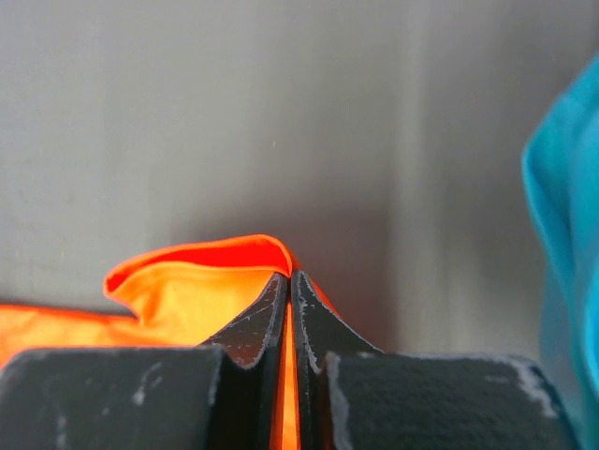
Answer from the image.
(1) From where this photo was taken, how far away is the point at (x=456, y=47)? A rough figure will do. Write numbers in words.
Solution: nineteen centimetres
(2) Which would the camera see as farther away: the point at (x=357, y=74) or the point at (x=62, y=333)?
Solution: the point at (x=62, y=333)
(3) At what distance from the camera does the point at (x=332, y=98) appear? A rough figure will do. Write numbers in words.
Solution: twenty-two centimetres
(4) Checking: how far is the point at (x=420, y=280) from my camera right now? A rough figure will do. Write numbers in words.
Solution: twenty centimetres
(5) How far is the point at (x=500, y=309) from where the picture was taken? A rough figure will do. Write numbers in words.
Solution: nineteen centimetres
